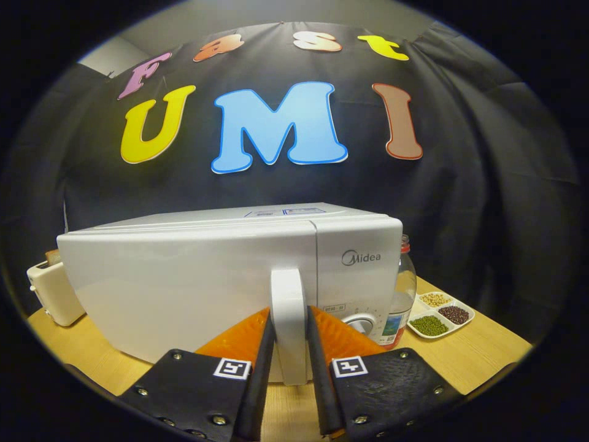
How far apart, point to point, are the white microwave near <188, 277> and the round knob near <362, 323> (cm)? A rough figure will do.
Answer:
15 centimetres
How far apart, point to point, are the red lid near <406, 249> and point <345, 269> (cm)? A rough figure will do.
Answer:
9 centimetres
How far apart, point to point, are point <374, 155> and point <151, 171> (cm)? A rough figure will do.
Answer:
64 centimetres
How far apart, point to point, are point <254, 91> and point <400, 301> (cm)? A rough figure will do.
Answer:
64 centimetres
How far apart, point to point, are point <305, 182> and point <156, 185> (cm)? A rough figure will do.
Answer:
43 centimetres
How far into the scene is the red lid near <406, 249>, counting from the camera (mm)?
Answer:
187 millimetres
